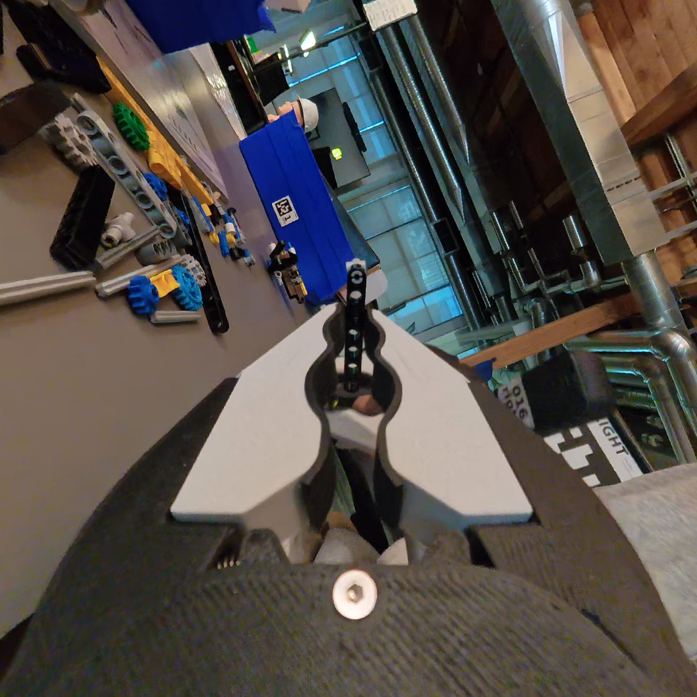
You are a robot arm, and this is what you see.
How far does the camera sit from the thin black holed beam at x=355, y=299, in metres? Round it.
I'd estimate 0.14 metres.
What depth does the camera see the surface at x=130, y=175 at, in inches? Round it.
6 inches, roughly.
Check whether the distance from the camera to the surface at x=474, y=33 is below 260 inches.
yes
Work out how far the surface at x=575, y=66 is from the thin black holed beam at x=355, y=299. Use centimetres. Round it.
Best guess: 328 centimetres.
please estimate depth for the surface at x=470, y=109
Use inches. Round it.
The depth is 185 inches.
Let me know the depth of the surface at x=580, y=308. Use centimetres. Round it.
Looks like 386 centimetres.
